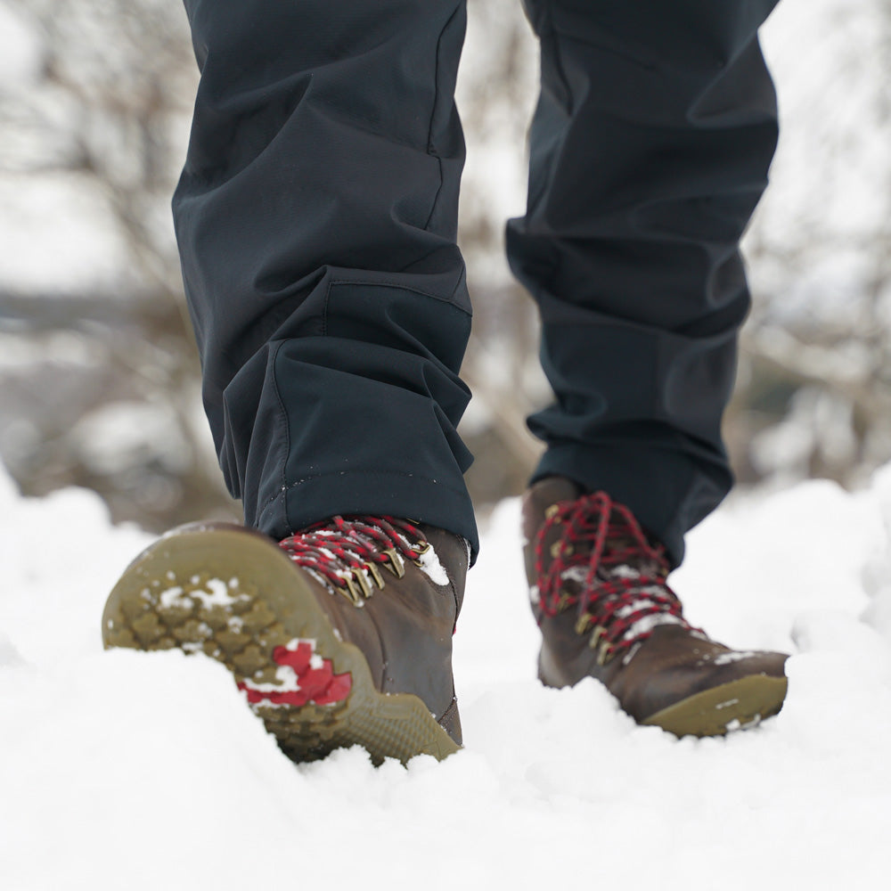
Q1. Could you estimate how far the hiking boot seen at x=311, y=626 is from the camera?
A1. 0.895 metres

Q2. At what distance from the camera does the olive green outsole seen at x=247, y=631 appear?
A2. 0.888 metres

